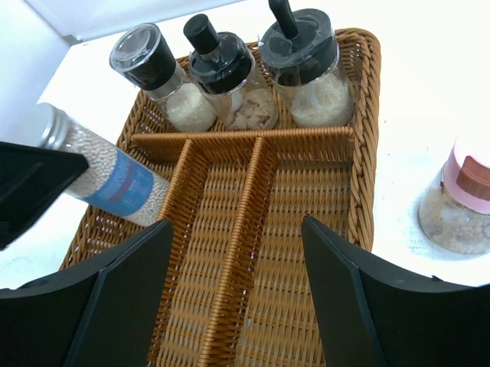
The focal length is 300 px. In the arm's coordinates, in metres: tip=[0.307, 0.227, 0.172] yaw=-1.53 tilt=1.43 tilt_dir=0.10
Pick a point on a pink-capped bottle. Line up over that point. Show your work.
Pink-capped bottle: at (463, 202)
Going straight down, the gripper lands at: (305, 285)
Offset right in the image ≈ 0.117 m
Offset up in the image ≈ 0.022 m
Image right, in the arm's axes = (cos(yaw), sin(yaw)) = (cos(-1.53), sin(-1.53)) = (0.041, -0.999)
Image up, in the arm's axes = (-sin(yaw), cos(yaw)) = (0.999, 0.041)
Move = offset right · image right + offset up · image up = 0.117 · (0.041, -0.999) + 0.022 · (0.999, 0.041) = (0.027, -0.116) m
Goal = tip + move = (0.307, 0.227) + (0.027, -0.116) = (0.334, 0.111) m
Distance to move = √(0.027² + (-0.116)²) = 0.119 m
Lined up before the move (within 0.02 m)? 0.119 ≥ 0.02, so no
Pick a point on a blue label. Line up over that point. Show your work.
Blue label: at (129, 186)
Going straight down, the gripper lands at: (305, 285)
Offset right in the image ≈ -0.136 m
Offset up in the image ≈ 0.085 m
Image right, in the arm's axes = (cos(yaw), sin(yaw)) = (cos(-1.53), sin(-1.53)) = (0.041, -0.999)
Image up, in the arm's axes = (-sin(yaw), cos(yaw)) = (0.999, 0.041)
Move = offset right · image right + offset up · image up = -0.136 · (0.041, -0.999) + 0.085 · (0.999, 0.041) = (0.079, 0.139) m
Goal = tip + move = (0.307, 0.227) + (0.079, 0.139) = (0.386, 0.366) m
Distance to move = √(0.079² + 0.139²) = 0.160 m
Lined up before the move (within 0.02 m)? 0.160 ≥ 0.02, so no
